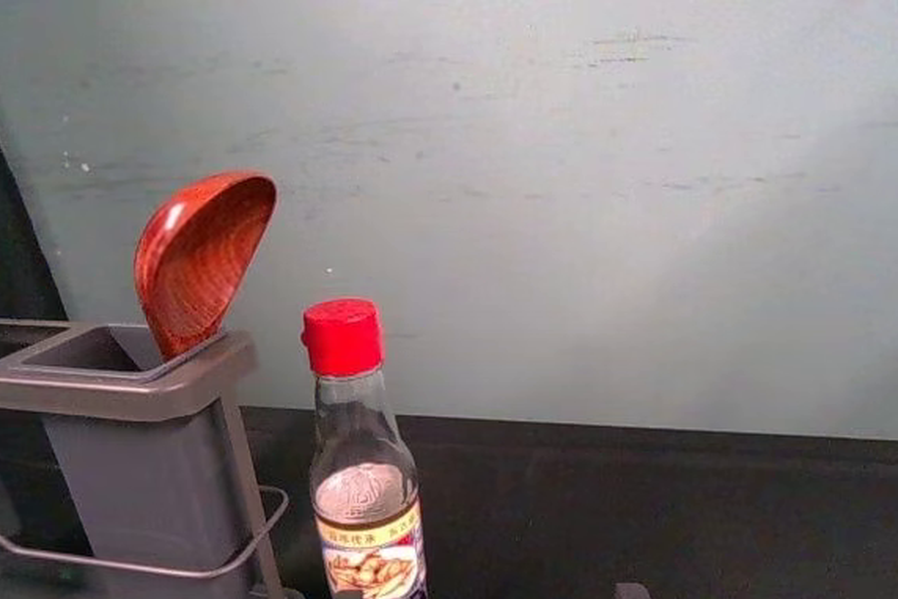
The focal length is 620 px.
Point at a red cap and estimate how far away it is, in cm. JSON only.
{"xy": [342, 337], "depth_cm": 25.8}
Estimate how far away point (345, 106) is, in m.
0.71
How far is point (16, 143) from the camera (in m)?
0.81
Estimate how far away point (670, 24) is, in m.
0.62
